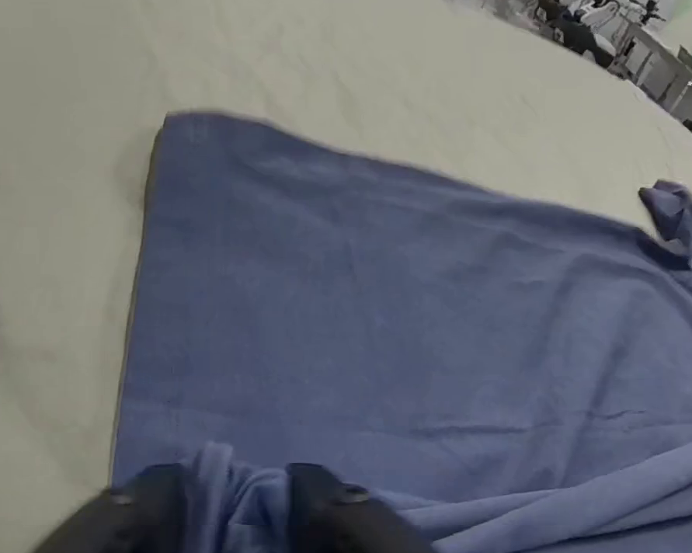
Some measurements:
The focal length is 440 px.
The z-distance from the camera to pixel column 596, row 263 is 29 centimeters.
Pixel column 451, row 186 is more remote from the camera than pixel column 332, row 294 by 9 centimeters.
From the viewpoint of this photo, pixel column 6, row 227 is 15 centimeters away.
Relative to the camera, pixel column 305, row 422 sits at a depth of 16 centimeters.
